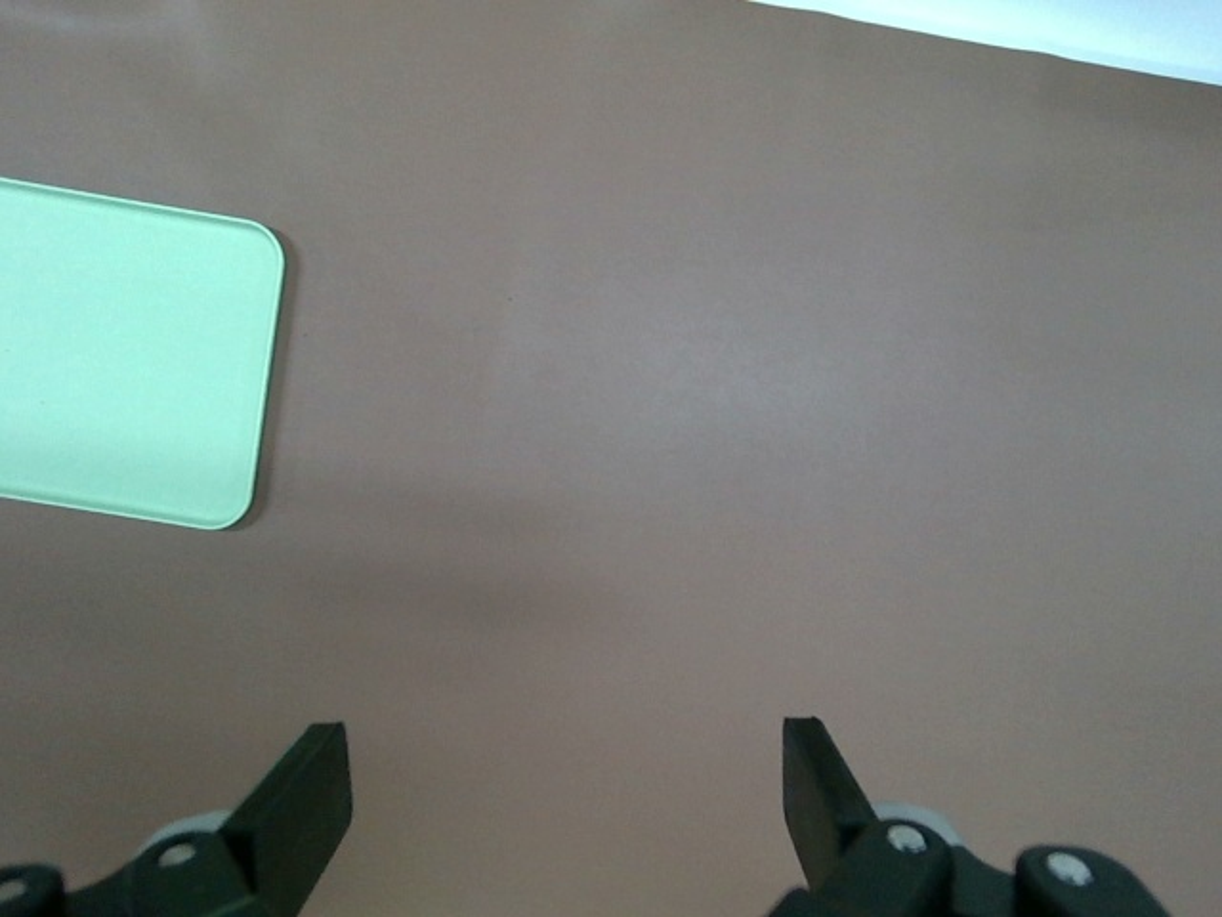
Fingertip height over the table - 47.8 centimetres
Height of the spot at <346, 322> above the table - 0.0 centimetres
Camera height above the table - 63.8 centimetres
